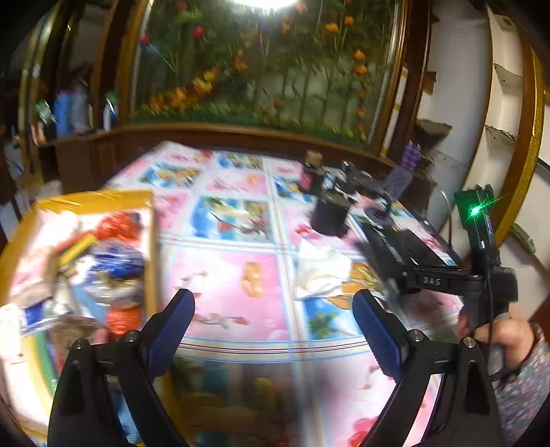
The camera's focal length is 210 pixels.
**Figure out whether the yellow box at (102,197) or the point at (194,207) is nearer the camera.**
the yellow box at (102,197)

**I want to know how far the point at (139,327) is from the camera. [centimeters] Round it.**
13 centimeters

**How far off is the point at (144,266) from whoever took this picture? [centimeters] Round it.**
16 centimeters

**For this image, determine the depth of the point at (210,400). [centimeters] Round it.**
12 centimeters

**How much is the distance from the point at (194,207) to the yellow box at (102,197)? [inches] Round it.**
6 inches

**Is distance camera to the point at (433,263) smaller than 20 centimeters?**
no

